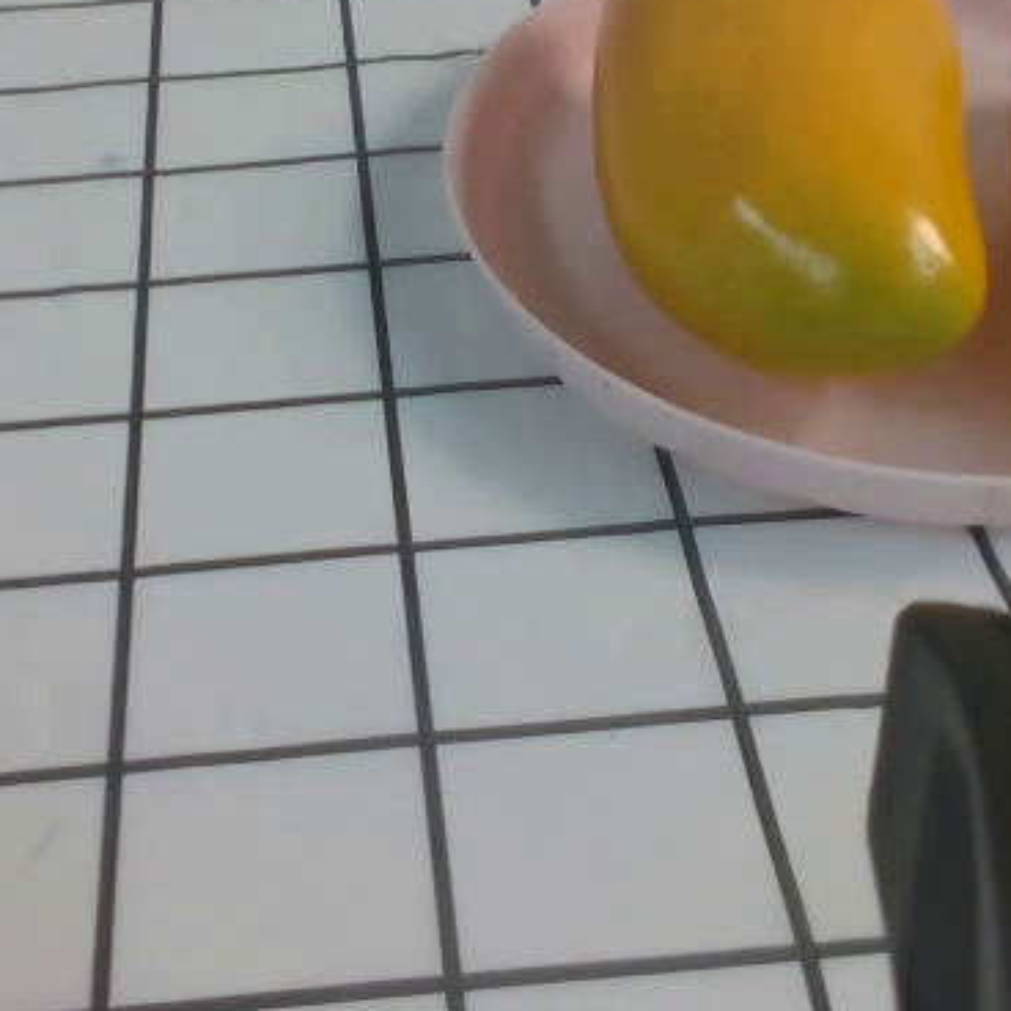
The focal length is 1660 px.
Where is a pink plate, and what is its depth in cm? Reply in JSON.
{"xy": [998, 435], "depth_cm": 29.8}
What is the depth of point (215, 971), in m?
0.234
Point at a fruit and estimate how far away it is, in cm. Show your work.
Position in the image: (778, 86)
Edges: (598, 160), (961, 113)
Apparent span = sqrt((961 - 598)^2 + (160 - 113)^2) = 366 px
Real span ≈ 6.3 cm
Distance = focal length * real span / apparent span = 1660 * 6.3 / 366 = 28.6 cm
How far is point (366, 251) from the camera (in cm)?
35.1
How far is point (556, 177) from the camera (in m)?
0.361
